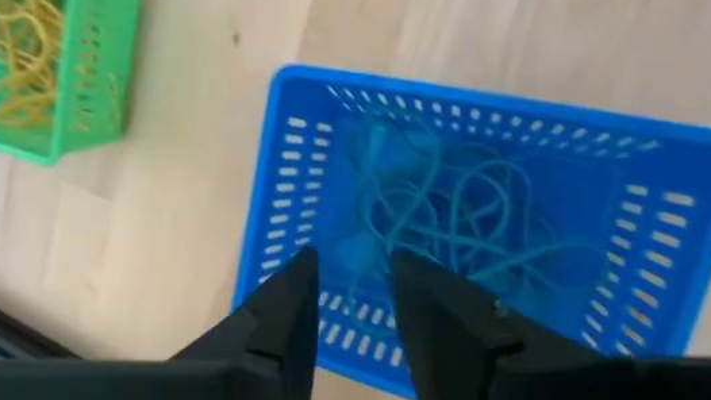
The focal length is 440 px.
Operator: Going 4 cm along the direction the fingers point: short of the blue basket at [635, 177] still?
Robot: yes
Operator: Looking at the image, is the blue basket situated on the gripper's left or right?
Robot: right
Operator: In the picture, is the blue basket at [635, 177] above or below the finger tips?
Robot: above
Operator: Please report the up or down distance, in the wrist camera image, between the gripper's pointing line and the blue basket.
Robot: up: 0.5 cm
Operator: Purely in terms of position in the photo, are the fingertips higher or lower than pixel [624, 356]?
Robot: higher
